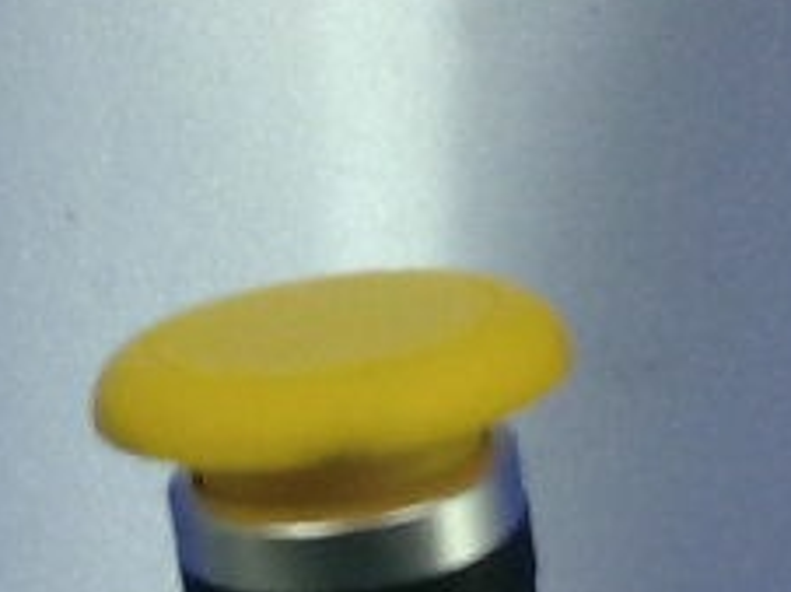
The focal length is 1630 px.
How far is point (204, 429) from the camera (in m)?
0.131
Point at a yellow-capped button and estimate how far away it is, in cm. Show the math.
Pixel: (313, 390)
Opposite edges: (96, 423), (567, 355)
Apparent size = √((567 - 96)² + (423 - 355)²) = 476 px
Physical size ≈ 4.1 cm
Distance from the camera = focal length · physical size / apparent size = 1630 · 4.1 / 476 = 14.0 cm
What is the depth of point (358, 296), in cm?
15.2
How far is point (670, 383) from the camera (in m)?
0.263
